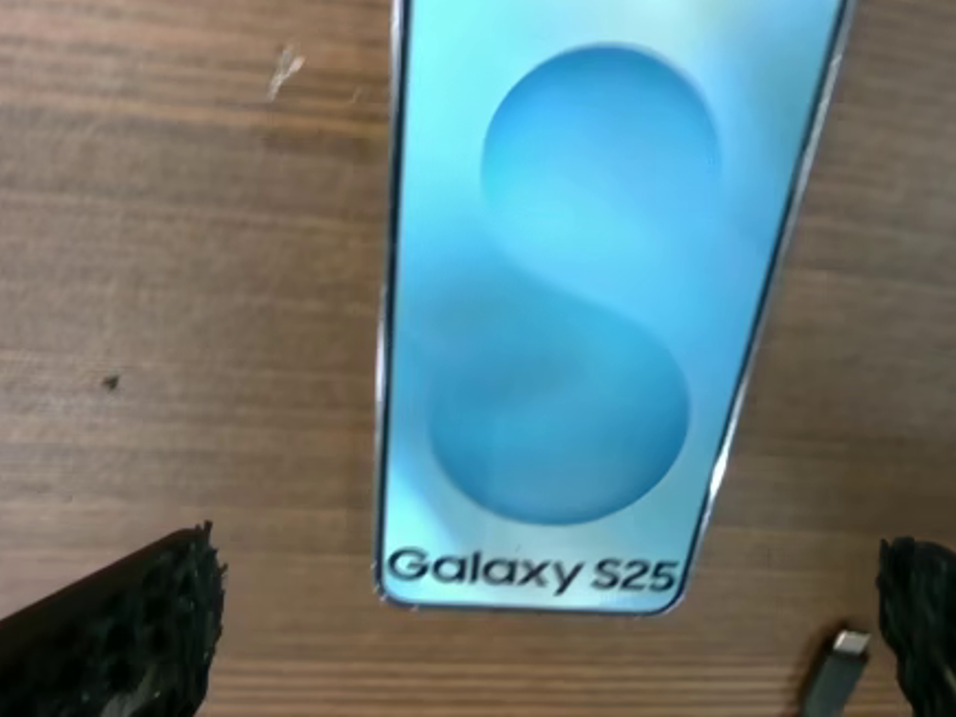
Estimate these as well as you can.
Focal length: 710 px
The depth at the phone at [619, 51] is 11 centimetres.
The vertical component of the phone at [619, 51]'s offset from the gripper axis, in the wrist image, is 6 centimetres up.
Relative to the jaws, the side-to-side position of the phone at [619, 51] is 1 centimetre right.
